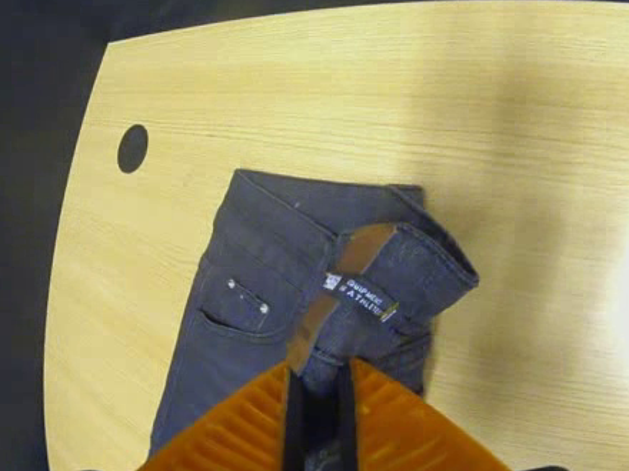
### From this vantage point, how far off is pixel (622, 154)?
about 21.4 cm

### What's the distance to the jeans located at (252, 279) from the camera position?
about 33.4 cm

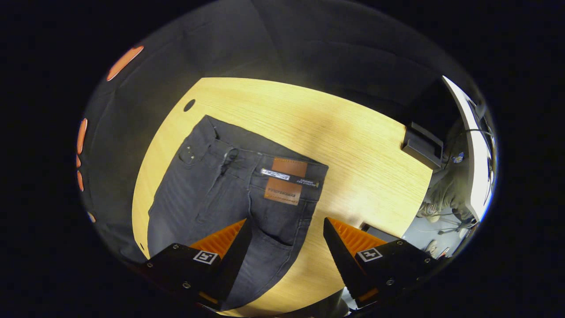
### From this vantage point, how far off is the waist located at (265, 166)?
about 21.7 cm

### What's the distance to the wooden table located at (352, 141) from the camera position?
about 19.9 cm

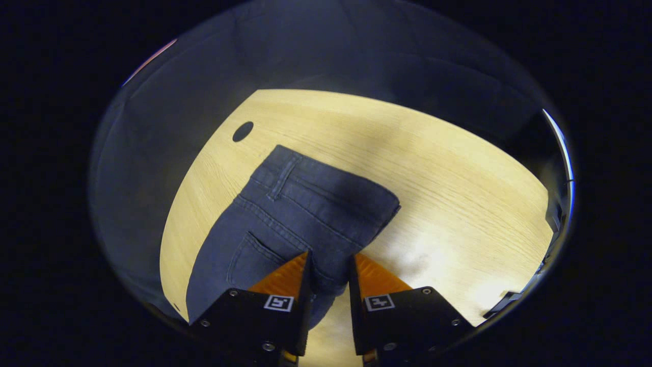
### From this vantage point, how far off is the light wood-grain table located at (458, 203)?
about 13.3 cm

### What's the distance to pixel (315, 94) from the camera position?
about 27.3 cm

